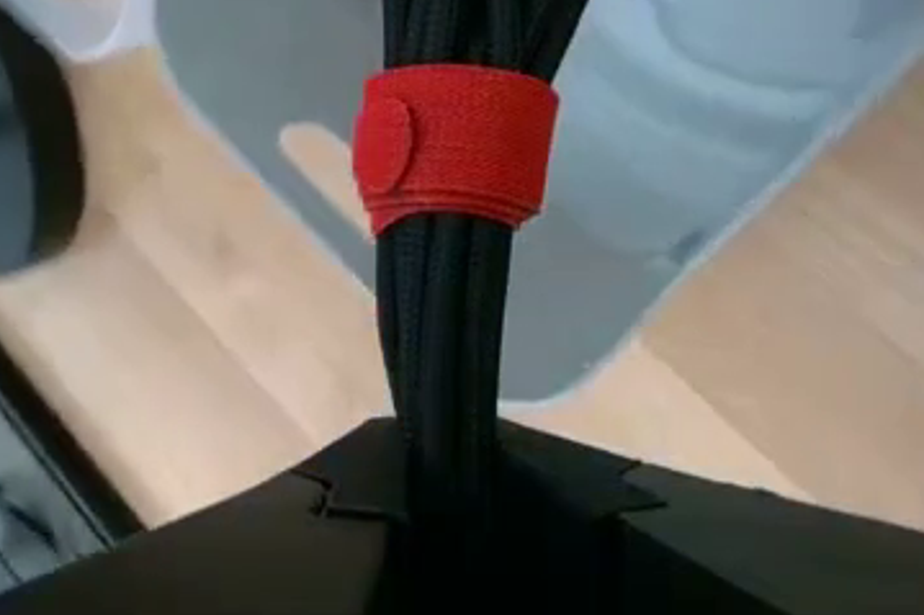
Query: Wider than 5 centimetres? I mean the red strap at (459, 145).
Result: Nope.
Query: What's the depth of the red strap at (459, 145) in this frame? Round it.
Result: 0.09 metres.
